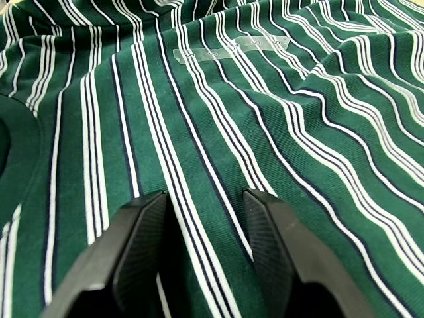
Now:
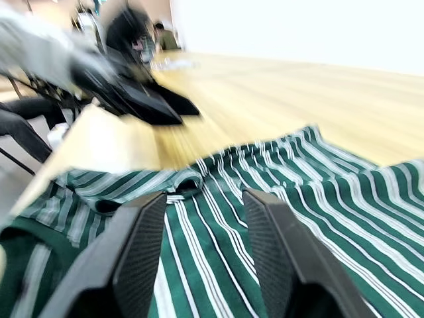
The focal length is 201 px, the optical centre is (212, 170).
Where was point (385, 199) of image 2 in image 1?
out of view
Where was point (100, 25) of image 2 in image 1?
out of view
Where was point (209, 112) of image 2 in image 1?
out of view
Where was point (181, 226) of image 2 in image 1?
[196, 93]
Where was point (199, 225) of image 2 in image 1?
[224, 92]
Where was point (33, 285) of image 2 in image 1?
out of view
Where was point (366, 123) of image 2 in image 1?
out of view
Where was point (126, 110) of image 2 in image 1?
out of view
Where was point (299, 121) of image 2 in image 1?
out of view
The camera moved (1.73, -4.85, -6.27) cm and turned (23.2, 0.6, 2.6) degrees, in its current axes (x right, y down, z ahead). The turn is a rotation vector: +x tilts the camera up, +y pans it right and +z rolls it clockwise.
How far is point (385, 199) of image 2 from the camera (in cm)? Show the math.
Same point in image 1: out of view, so can't triangulate
Depth by eye ≈ 19.8 cm
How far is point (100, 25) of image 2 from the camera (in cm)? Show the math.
Same point in image 1: out of view, so can't triangulate
Depth by eye ≈ 24.7 cm
